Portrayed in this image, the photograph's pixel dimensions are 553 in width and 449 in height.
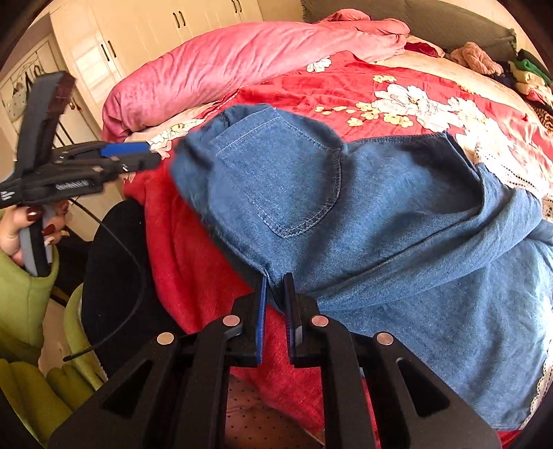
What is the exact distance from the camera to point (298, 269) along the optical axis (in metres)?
0.137

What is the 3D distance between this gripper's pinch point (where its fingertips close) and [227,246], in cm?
3.9

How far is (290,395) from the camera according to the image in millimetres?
124

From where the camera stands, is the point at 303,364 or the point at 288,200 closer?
the point at 303,364

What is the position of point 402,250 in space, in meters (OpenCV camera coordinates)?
(0.086, 0.016, 0.123)

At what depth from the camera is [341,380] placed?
0.149 feet

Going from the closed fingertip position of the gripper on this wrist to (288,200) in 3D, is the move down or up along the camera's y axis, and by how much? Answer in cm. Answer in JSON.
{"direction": "up", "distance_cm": 5.8}

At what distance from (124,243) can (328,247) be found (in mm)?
253

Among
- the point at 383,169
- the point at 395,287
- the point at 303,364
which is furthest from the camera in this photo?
the point at 383,169

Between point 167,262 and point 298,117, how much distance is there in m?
0.218

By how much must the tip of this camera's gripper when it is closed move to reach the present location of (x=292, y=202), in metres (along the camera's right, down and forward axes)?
(0.014, -0.056, 0.038)

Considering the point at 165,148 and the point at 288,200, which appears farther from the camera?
the point at 165,148

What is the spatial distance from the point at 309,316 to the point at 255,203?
107 millimetres

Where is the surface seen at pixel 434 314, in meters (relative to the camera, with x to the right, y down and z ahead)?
(0.106, 0.058, 0.101)

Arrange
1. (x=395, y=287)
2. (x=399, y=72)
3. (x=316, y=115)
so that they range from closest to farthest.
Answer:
(x=395, y=287) → (x=316, y=115) → (x=399, y=72)

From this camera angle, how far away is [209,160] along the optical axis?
0.154 meters

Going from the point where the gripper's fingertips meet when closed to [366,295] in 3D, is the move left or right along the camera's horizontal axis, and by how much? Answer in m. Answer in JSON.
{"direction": "right", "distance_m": 0.055}

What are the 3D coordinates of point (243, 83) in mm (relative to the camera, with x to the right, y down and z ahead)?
(-83, -388, 473)

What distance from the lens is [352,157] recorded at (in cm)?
15.8

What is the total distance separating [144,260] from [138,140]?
400mm

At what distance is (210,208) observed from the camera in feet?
0.437

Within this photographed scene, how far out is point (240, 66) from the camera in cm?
43.2

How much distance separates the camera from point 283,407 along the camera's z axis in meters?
0.130

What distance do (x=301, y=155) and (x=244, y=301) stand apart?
145 millimetres

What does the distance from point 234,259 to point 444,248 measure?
14.5 cm

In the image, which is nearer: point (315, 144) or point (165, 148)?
point (315, 144)

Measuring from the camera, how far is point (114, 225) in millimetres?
245
